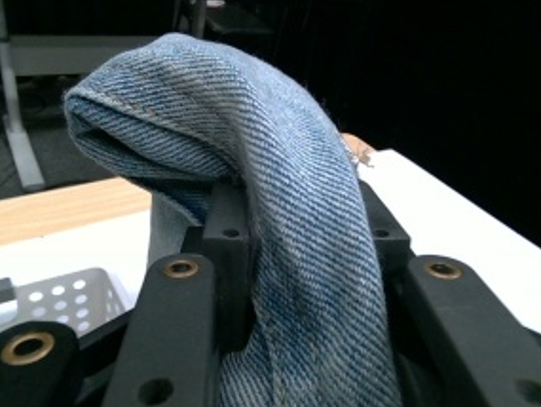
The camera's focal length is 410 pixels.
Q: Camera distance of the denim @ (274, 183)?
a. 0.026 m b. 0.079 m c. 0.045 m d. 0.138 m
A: b.
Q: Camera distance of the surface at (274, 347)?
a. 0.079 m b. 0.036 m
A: a.
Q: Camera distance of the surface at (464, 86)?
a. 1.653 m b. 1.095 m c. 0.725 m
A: b.
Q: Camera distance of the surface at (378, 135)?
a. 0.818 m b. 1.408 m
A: b.
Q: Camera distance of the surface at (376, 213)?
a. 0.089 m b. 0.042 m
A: a.
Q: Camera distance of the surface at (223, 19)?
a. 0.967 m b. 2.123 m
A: b.
